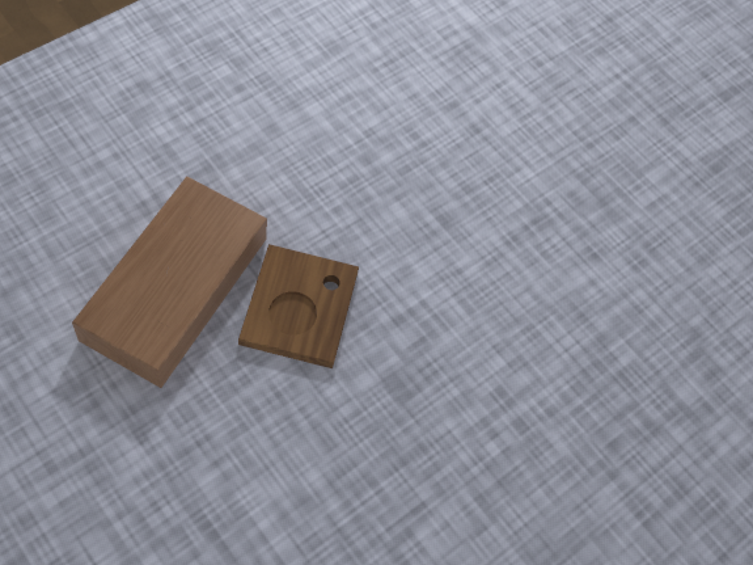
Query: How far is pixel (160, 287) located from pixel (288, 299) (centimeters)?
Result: 8.2 cm
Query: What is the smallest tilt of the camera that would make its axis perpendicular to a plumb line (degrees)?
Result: 61 deg
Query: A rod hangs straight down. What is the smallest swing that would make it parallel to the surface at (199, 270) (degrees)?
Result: 90 deg
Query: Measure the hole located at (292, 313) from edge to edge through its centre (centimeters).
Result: 3.0 cm
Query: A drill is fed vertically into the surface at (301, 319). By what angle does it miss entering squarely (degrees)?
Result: 0 deg
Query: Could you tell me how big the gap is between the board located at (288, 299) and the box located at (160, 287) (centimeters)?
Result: 0.5 cm
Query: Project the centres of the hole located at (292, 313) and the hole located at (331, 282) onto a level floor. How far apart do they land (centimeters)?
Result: 3.3 cm
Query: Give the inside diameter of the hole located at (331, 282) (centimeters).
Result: 1.1 cm
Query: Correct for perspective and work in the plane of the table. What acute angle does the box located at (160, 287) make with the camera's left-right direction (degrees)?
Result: 62 deg
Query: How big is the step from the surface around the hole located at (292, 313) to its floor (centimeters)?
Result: 0.4 cm
